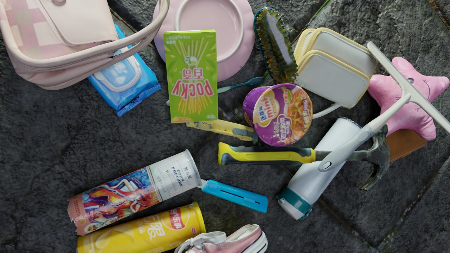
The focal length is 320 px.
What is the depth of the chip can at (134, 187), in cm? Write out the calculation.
Edge pixels: (70, 219), (196, 165)
Actual size parallel to the image plane ≈ 23.6 cm
Apparent size = √((196 - 70)² + (219 - 165)²) = 137 px
Distance = focal length × actual size / apparent size = 320 × 23.6 / 137 = 55.1 cm
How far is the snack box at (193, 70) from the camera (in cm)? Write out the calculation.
Edge pixels: (189, 30), (195, 122)
Actual size parallel to the image plane ≈ 15.7 cm
Apparent size = √((195 - 189)² + (122 - 30)²) = 92 px
Distance = focal length × actual size / apparent size = 320 × 15.7 / 92 = 54.6 cm
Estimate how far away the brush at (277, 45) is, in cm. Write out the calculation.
Edge pixels: (263, 7), (287, 83)
Actual size parallel to the image plane ≈ 14.6 cm
Apparent size = √((287 - 263)² + (83 - 7)²) = 80 px
Distance = focal length × actual size / apparent size = 320 × 14.6 / 80 = 58.4 cm
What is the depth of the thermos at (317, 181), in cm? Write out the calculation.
Edge pixels: (357, 124), (287, 213)
Actual size parallel to the image plane ≈ 23.3 cm
Apparent size = √((357 - 287)² + (213 - 124)²) = 113 px
Distance = focal length × actual size / apparent size = 320 × 23.3 / 113 = 66.0 cm
